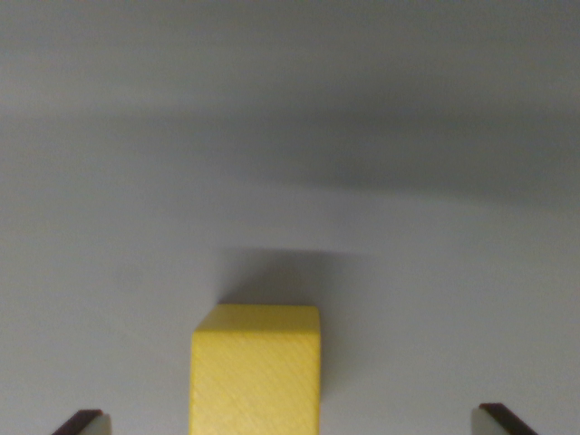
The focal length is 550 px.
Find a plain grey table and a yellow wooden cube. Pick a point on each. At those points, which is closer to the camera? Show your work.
Plain grey table: pixel (290, 136), depth ≈ 22.0 cm
Yellow wooden cube: pixel (255, 371), depth ≈ 18.6 cm
Compare the depths: 18.6 < 22.0
Closer: yellow wooden cube
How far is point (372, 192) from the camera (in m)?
0.22
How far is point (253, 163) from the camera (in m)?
0.22
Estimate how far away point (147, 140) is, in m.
0.22
